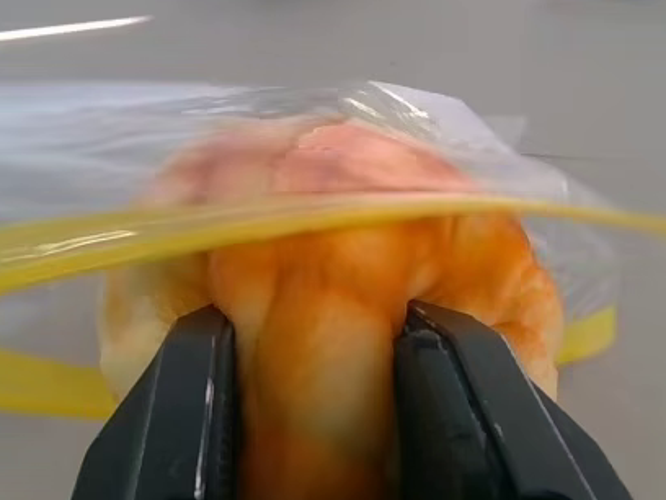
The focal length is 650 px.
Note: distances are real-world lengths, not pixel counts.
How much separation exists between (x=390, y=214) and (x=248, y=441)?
34mm

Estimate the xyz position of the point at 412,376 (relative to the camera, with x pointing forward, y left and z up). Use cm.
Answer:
(7.4, -0.9, -1.4)

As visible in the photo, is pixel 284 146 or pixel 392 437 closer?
pixel 392 437

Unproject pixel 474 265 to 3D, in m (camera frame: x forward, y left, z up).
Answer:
(0.100, -0.021, -0.002)

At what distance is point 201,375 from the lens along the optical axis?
0.071 meters

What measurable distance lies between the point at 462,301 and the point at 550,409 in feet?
0.102

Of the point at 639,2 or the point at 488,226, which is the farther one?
the point at 639,2

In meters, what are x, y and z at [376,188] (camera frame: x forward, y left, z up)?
(0.092, -0.006, 0.008)

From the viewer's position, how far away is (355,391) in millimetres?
75

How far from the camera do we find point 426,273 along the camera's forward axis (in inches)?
3.61

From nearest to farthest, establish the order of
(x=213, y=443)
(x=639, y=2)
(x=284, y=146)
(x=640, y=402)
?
(x=213, y=443)
(x=284, y=146)
(x=640, y=402)
(x=639, y=2)

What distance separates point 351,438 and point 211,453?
1.9 centimetres

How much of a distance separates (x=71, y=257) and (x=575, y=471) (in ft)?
0.223

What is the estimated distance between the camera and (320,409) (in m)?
0.073

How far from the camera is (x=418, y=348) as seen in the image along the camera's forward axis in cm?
7.7

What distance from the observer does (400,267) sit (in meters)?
0.086

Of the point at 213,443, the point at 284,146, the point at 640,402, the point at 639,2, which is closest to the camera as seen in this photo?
the point at 213,443

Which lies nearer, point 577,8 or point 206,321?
point 206,321

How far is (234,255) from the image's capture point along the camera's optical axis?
84mm

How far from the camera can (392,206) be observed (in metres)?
0.086

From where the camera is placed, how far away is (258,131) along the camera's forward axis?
108 mm
